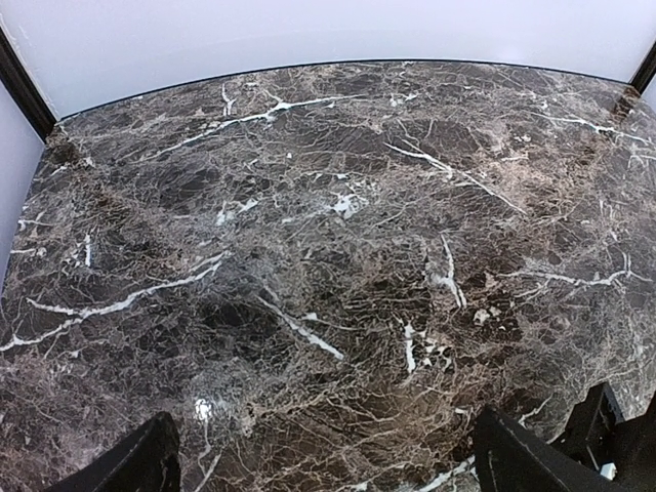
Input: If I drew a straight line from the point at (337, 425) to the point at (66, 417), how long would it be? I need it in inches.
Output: 9.4 in
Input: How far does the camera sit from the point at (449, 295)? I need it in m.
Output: 0.285 m
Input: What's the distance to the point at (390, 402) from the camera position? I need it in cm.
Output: 24.4 cm
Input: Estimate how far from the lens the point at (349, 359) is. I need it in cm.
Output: 26.1 cm
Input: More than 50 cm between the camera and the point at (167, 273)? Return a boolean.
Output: false
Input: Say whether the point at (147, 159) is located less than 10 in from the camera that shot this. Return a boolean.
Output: false
